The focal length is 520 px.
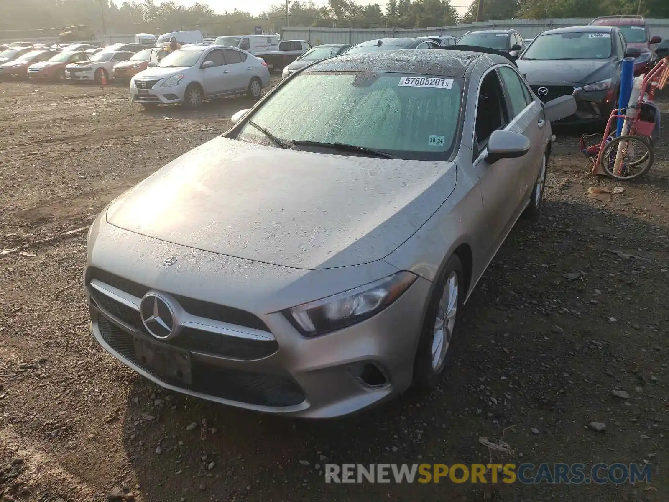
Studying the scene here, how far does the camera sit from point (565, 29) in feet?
34.2

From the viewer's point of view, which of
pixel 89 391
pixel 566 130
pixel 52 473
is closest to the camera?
pixel 52 473

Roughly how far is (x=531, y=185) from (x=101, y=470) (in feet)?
13.1

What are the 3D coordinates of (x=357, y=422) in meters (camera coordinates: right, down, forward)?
(0.12, 0.87, 2.63)

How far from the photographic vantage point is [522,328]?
348 cm

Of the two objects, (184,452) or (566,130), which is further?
(566,130)

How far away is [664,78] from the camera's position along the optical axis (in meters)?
8.36

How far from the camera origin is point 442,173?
9.41 ft

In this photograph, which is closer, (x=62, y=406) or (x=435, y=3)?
(x=62, y=406)

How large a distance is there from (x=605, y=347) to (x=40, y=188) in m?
6.40

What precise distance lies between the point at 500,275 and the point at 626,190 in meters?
3.09

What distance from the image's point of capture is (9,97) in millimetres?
16797

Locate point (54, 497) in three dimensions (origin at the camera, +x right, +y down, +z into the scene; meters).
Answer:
(-1.19, 1.05, 2.21)

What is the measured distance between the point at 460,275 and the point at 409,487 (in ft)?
3.79

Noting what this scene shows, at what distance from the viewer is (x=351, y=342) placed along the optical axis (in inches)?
83.4

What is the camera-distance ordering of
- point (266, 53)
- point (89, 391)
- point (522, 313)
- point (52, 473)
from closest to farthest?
point (52, 473) < point (89, 391) < point (522, 313) < point (266, 53)

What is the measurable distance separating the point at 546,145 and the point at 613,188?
1732mm

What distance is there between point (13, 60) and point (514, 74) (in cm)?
2763

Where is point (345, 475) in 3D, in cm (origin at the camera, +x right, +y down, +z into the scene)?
(5, 100, 233)

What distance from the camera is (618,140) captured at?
632 cm

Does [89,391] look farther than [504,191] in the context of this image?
No

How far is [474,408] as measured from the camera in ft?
8.99

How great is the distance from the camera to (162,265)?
2.22 metres
